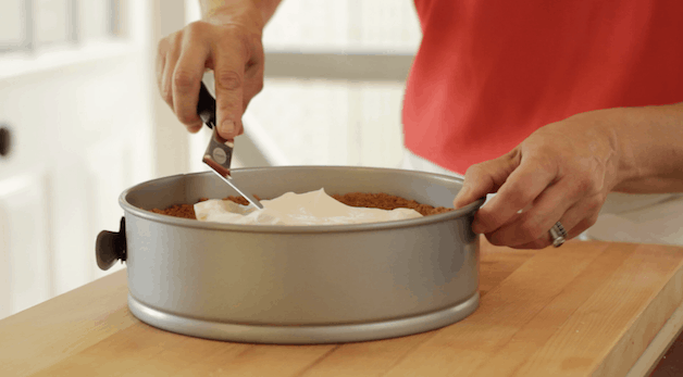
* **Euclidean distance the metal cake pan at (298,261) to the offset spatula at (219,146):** 18.6 centimetres
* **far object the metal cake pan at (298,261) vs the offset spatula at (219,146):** the offset spatula
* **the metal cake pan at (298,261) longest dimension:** 24.3 centimetres
